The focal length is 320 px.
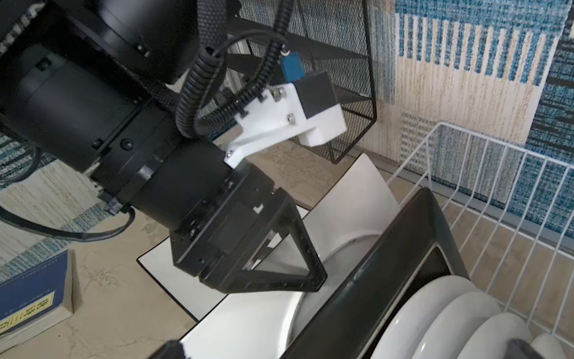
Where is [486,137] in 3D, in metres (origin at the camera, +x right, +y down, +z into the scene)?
(0.271, -0.054, 0.402)

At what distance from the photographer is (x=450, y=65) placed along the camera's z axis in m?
0.432

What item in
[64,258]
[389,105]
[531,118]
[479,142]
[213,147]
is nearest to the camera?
[213,147]

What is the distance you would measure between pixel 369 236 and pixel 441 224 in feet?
0.211

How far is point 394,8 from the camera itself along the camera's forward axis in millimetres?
450

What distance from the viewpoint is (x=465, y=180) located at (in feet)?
1.673

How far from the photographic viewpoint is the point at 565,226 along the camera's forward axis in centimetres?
41.3

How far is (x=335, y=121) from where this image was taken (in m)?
0.224

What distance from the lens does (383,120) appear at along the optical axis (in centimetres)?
58.1

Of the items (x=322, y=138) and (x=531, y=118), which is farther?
(x=531, y=118)

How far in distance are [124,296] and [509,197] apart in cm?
60.6

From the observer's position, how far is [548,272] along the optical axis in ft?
1.236

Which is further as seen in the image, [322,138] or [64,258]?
[64,258]

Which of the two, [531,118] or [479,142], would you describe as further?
[479,142]

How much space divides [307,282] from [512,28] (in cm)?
36.7

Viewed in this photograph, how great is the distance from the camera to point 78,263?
609mm

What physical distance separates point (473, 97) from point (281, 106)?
0.356 m

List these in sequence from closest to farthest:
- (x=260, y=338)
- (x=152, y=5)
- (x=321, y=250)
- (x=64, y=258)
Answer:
(x=152, y=5) < (x=260, y=338) < (x=321, y=250) < (x=64, y=258)

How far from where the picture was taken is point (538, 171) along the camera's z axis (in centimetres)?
41.1

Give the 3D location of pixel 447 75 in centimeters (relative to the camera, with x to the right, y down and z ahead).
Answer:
(23.7, -14.3, 44.3)

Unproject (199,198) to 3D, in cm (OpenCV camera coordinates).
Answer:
(-4.6, 1.0, 19.5)

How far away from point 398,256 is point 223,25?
185mm

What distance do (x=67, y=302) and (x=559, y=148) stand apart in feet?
2.363
